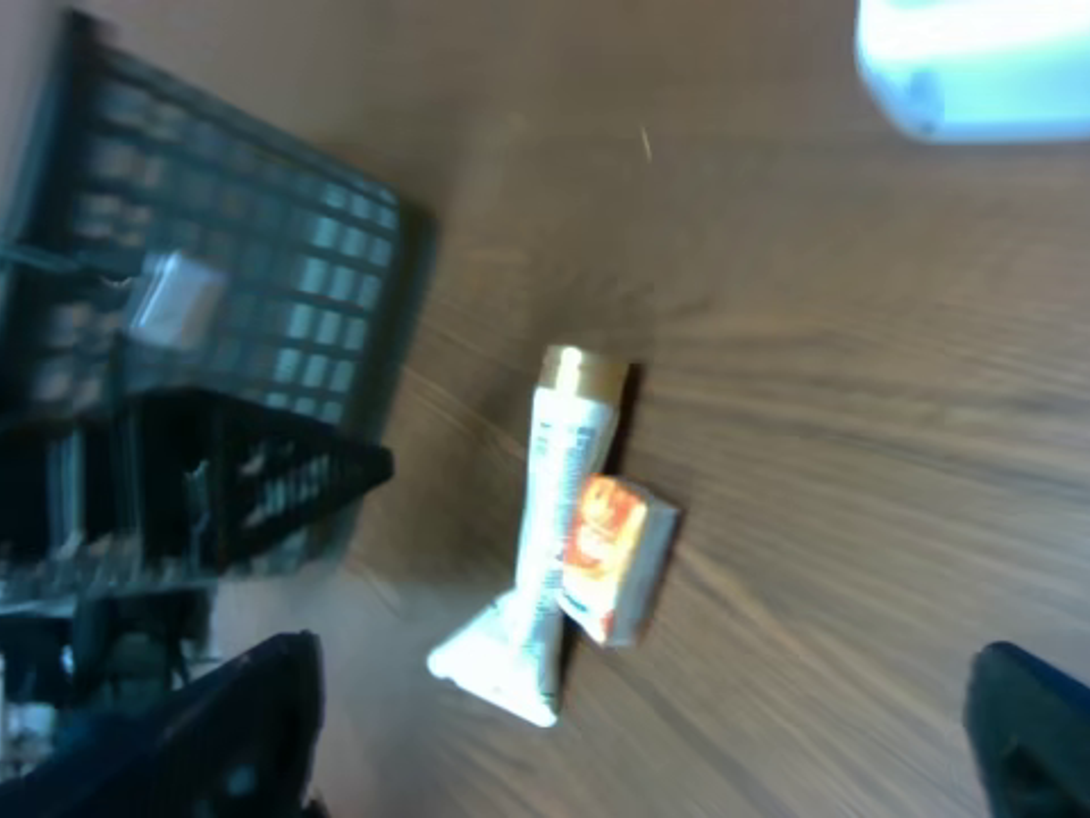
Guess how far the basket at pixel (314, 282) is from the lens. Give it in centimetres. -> Roughly 56.0 centimetres from the viewpoint.
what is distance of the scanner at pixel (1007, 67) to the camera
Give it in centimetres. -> Somewhere near 24.2 centimetres.
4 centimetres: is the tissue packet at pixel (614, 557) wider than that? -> Yes.
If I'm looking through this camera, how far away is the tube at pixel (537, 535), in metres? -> The depth is 0.377 metres.
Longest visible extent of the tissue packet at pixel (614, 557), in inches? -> That's around 3.1 inches.
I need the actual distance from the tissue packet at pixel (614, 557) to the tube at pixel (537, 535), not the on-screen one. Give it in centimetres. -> ~4.9 centimetres
